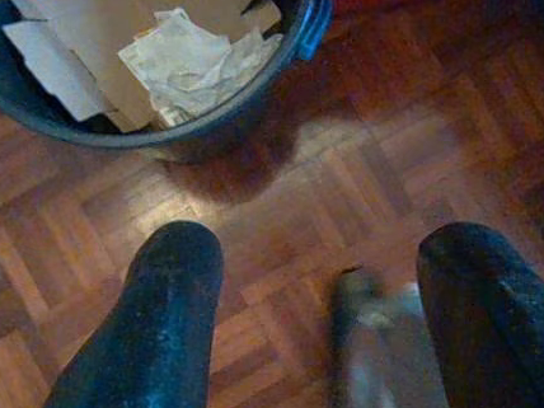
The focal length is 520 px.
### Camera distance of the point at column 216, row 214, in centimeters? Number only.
62.4

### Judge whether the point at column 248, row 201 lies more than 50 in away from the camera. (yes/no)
no

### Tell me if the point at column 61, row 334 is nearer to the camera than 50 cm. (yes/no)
no

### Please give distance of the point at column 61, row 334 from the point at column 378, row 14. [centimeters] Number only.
54.3

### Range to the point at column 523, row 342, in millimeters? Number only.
65

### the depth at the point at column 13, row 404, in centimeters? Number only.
61.5

